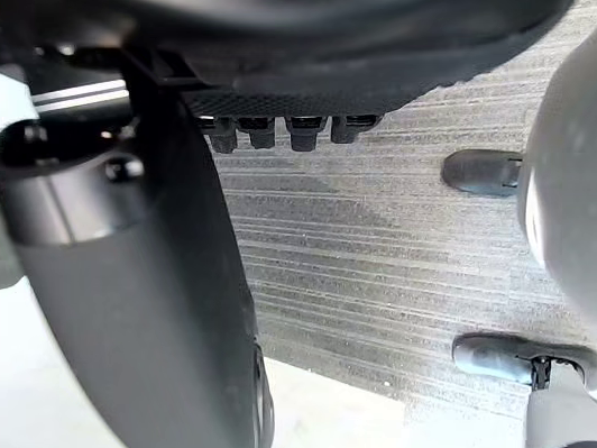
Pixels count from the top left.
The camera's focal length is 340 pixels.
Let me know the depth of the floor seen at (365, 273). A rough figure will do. 631 mm
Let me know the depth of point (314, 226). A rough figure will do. 660 mm
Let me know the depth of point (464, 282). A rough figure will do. 573 mm
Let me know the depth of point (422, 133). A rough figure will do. 573 mm
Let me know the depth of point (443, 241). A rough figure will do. 577 mm
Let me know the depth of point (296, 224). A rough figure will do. 674 mm
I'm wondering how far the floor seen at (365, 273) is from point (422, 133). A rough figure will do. 263 mm
